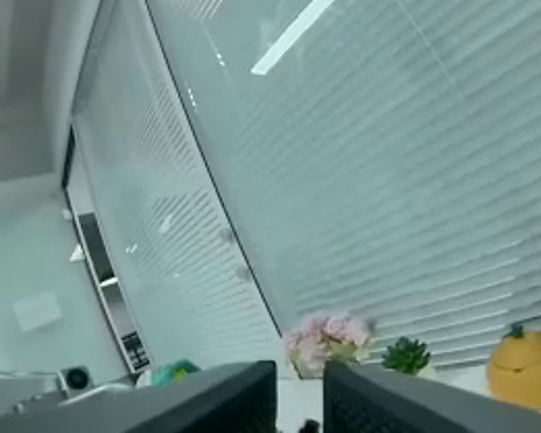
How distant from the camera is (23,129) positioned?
7.892 feet

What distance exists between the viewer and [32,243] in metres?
2.103

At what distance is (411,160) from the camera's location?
420 mm

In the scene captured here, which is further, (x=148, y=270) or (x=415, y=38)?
(x=148, y=270)

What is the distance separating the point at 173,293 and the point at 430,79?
1020 millimetres

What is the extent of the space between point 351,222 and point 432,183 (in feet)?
0.510

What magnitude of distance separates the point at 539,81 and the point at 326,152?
33.5cm

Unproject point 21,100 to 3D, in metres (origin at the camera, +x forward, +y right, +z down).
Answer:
(2.451, -2.345, -1.072)

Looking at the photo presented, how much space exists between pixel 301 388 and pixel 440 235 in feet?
1.435

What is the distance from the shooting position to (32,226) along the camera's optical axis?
2.146 meters

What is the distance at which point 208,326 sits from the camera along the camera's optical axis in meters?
0.944

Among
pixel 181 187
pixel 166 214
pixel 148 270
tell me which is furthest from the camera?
pixel 148 270

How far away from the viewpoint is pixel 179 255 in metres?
0.991

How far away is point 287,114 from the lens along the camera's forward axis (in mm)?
570

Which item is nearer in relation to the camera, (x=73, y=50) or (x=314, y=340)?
(x=314, y=340)

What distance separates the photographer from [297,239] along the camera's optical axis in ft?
2.009

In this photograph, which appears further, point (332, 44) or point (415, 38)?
point (332, 44)

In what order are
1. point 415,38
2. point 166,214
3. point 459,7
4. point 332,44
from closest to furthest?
point 459,7
point 415,38
point 332,44
point 166,214

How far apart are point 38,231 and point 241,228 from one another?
2.260 metres

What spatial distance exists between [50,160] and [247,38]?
2660 millimetres

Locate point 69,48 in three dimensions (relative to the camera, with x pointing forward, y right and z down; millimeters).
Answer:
(1557, -1192, -973)

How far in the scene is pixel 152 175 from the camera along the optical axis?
3.394ft

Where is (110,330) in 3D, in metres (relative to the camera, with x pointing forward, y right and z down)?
(2.235, -1.243, 0.876)
